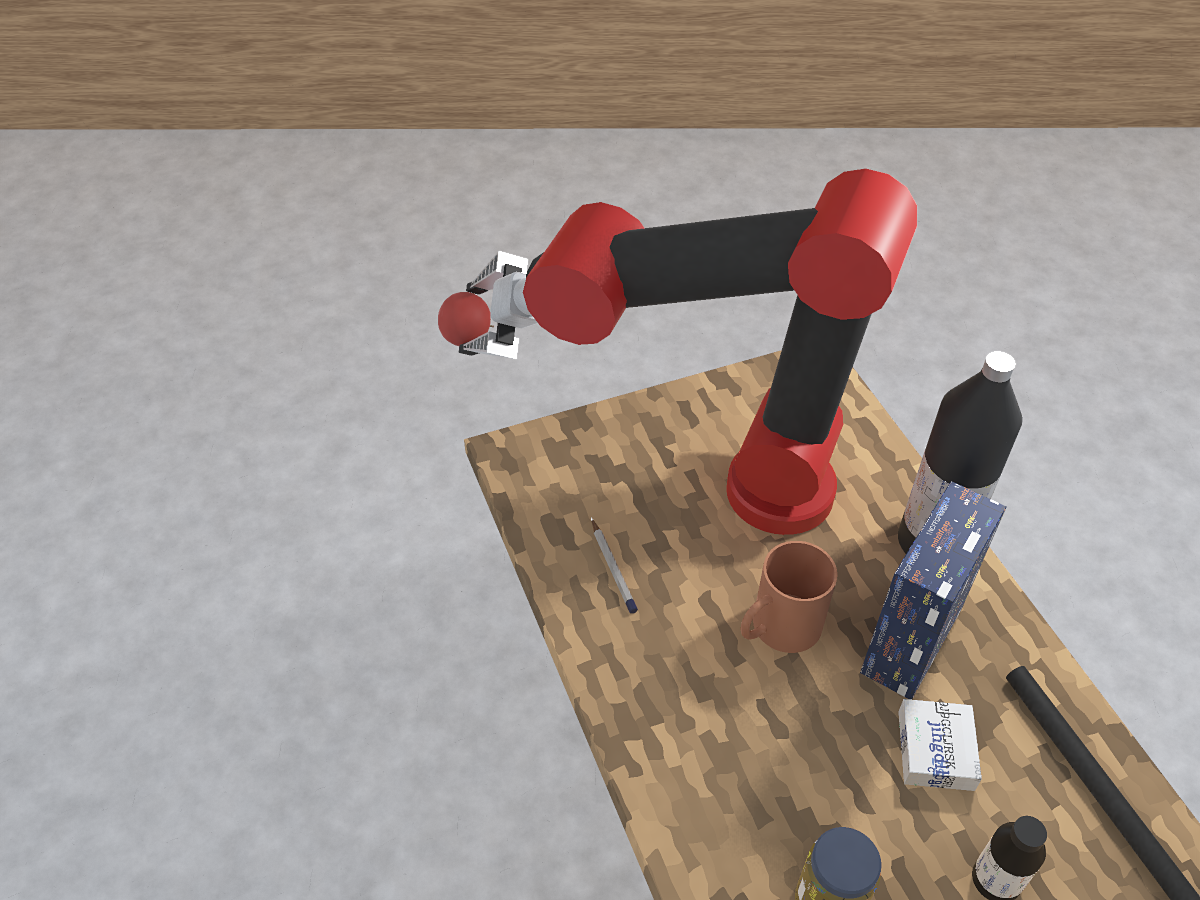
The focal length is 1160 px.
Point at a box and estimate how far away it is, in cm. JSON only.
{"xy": [939, 745], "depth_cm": 122.5}
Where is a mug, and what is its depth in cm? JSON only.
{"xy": [784, 612], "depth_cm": 127.6}
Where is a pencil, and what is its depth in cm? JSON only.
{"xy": [614, 569], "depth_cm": 139.5}
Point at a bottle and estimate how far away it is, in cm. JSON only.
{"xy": [1010, 859], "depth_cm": 108.5}
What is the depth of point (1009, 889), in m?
1.118
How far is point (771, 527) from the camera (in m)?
1.433
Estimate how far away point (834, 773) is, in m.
1.235
